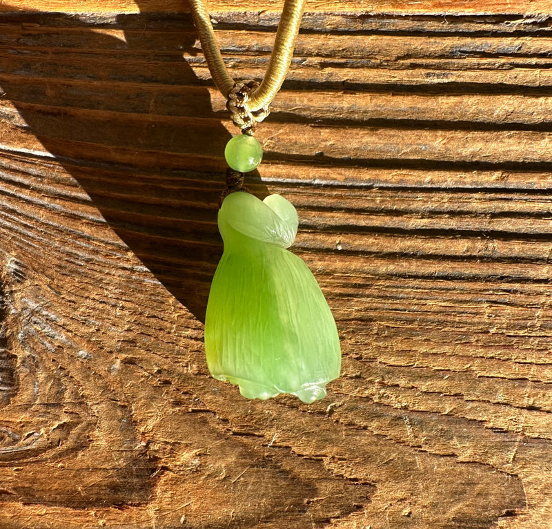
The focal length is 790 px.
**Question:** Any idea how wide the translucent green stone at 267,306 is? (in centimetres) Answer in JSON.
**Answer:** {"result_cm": 1.9}

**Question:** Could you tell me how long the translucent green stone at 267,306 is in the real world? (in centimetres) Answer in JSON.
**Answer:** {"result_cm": 3.2}

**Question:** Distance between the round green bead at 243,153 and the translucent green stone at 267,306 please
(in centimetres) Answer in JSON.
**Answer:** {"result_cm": 2.5}

